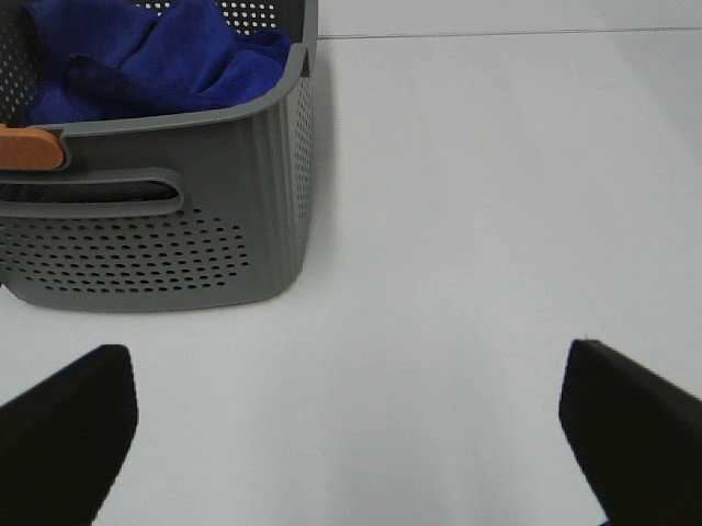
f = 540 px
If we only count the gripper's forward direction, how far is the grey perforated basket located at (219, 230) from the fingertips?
about 23.2 cm
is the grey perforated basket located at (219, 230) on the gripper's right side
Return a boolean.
false
